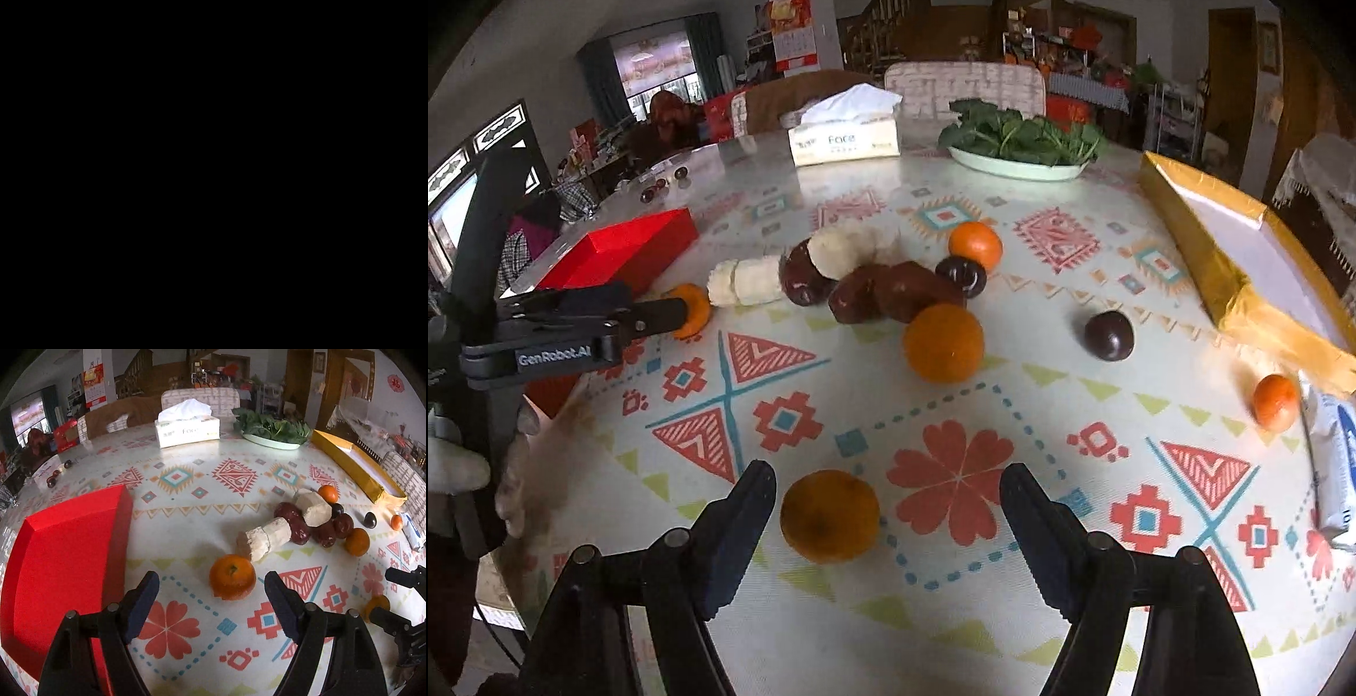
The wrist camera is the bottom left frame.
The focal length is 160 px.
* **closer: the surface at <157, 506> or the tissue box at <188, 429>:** The surface at <157, 506>
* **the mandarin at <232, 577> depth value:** 4.3 in
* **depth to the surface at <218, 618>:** 4.6 in
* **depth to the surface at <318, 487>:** 9.2 in
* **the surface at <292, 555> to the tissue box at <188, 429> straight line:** 12.0 in
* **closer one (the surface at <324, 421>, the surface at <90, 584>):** The surface at <90, 584>
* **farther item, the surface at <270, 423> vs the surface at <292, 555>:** The surface at <270, 423>
